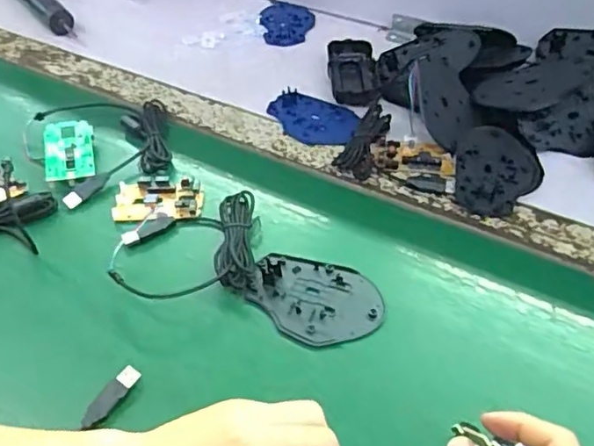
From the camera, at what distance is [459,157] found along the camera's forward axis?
1.785ft

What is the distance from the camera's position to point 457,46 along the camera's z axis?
63.3 centimetres

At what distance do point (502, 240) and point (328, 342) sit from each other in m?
0.18

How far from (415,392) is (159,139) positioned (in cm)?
34.8

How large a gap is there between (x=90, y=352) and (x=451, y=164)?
36.3cm

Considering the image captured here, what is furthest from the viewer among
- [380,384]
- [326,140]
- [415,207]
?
[326,140]

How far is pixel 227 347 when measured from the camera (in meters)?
0.43

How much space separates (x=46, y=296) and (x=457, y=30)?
50.7 cm

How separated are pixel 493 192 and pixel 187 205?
0.28 meters

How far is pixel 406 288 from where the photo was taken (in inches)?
17.98

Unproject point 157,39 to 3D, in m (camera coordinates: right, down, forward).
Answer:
(-0.185, -0.243, 0.757)

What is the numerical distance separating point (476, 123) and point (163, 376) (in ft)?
1.26

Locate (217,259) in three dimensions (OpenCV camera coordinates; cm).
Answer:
(-6.5, 3.0, 46.8)

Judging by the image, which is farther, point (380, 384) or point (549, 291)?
point (549, 291)

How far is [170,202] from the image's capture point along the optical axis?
1.719ft

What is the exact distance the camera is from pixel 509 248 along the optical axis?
1.593 ft

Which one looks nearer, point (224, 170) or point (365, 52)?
point (224, 170)

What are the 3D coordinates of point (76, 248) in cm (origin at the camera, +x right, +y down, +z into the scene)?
(-19.1, 2.2, 49.4)

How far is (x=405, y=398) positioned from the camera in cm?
39.5

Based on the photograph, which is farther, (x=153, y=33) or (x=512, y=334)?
(x=153, y=33)

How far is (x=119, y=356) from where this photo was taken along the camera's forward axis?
416 mm

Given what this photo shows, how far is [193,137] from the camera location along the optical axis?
0.60 m

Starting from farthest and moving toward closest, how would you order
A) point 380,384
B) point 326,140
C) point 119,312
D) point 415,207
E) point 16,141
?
point 16,141
point 326,140
point 415,207
point 119,312
point 380,384
